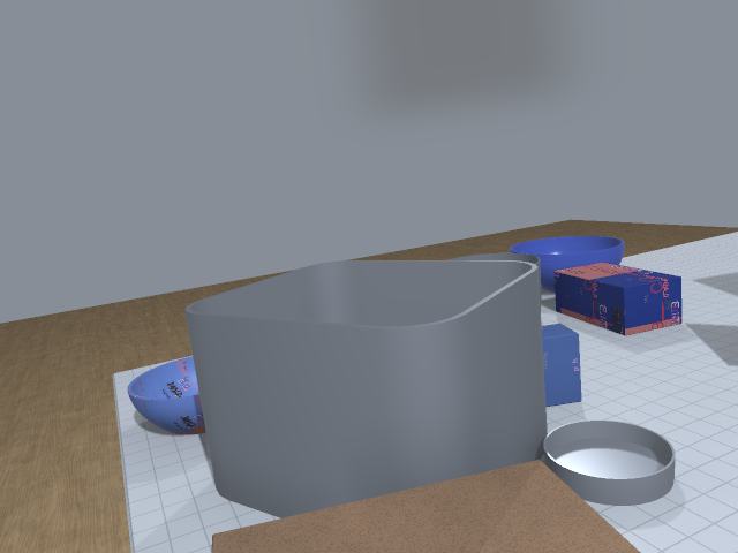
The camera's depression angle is 11°.
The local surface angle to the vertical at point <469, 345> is 0°.
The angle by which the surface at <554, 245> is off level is 82°.
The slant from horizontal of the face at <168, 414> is 69°.
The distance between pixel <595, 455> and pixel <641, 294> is 281 mm.
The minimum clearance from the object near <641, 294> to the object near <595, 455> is 236 mm.
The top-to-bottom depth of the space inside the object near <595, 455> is 13 mm.
